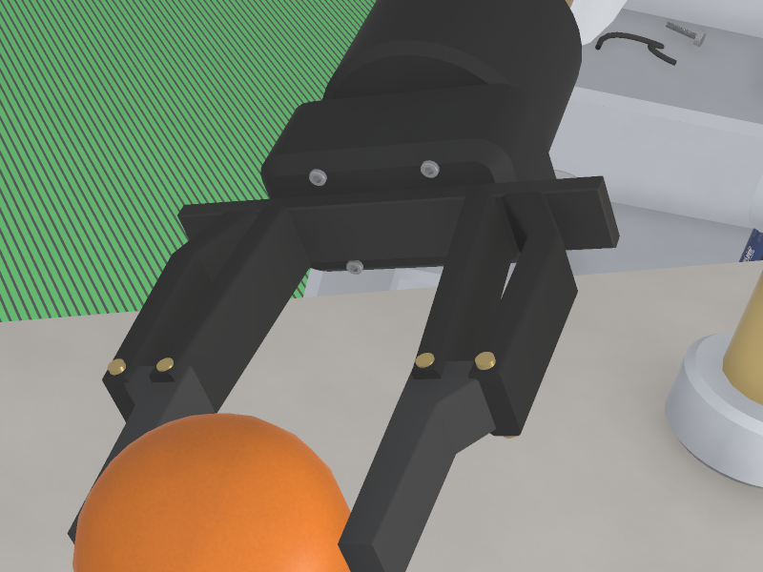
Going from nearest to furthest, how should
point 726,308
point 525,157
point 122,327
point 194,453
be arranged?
point 194,453
point 525,157
point 122,327
point 726,308

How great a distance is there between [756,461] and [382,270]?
1.163 metres

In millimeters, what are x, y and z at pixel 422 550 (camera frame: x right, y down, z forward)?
(16, 105, 613)

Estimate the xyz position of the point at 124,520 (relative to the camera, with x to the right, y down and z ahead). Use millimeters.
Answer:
(-53, 48, 319)

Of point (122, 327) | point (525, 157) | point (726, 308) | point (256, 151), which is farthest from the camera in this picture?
point (256, 151)

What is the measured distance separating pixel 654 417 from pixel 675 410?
1.7cm

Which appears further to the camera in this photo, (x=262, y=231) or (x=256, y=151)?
(x=256, y=151)

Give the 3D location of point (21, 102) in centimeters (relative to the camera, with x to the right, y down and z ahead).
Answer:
(-60.9, -31.1, 261.1)

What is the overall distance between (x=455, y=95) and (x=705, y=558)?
30.0cm

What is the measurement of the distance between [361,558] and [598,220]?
0.397ft

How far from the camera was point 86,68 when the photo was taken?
2.765 meters

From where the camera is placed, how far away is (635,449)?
70.2 centimetres

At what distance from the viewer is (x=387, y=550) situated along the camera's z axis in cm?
33.0

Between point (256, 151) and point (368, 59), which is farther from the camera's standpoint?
point (256, 151)

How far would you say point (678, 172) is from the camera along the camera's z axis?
7.043ft

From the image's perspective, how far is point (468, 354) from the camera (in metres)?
0.378

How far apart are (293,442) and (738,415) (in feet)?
1.281

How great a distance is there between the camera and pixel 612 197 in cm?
216.6

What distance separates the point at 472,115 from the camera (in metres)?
0.418

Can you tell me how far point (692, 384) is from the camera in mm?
699

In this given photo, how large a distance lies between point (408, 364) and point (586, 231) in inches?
12.43

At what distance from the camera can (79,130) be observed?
8.470 feet

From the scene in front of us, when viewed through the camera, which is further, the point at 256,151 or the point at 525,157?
the point at 256,151
